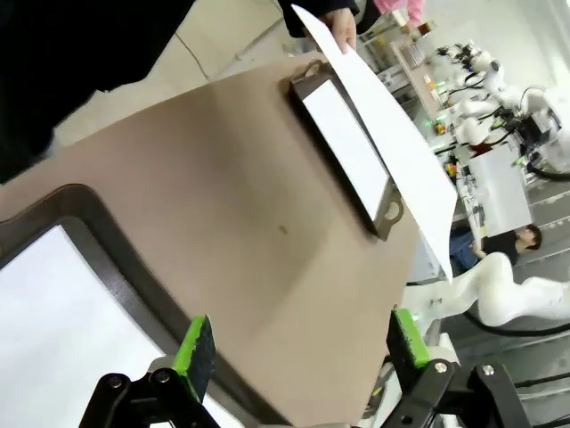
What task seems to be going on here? handling trays and white sheets
Report the depth value at pixel (117, 275). No need to be exact. Spell it out. twenty-seven centimetres
How far into the scene is the tray sheet seen at (62, 331), counting from the camera? No need to be exact. Spell it out. twenty-two centimetres
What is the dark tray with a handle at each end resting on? It is resting on the brown tabletop.
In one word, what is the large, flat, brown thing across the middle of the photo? table
